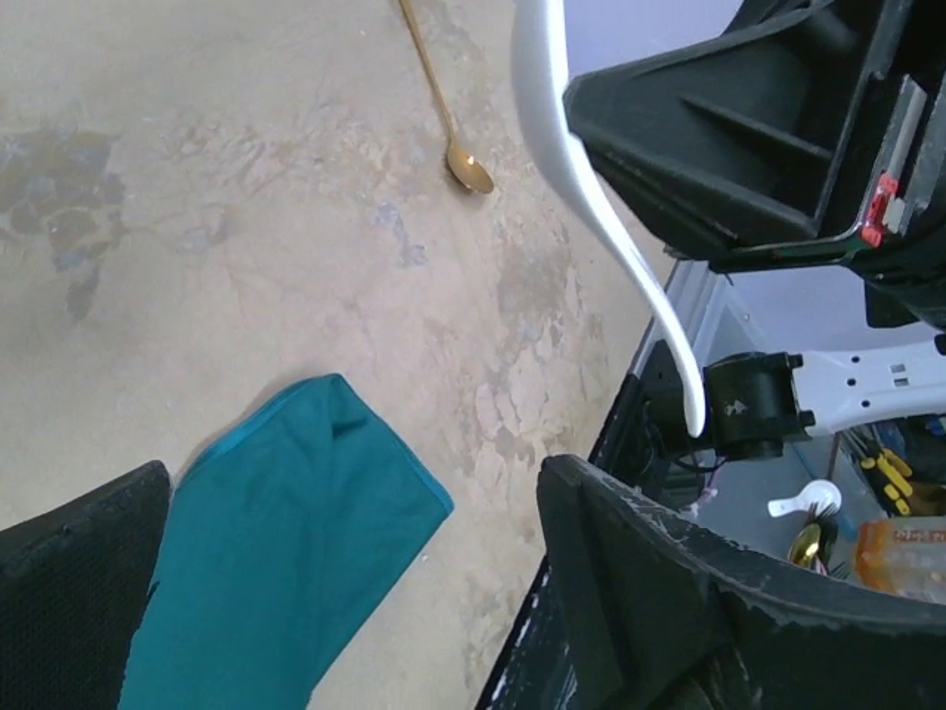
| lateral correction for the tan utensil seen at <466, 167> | right |
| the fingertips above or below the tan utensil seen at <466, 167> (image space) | below |
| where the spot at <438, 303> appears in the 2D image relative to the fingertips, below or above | above |
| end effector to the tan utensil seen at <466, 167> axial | 15.9 inches |
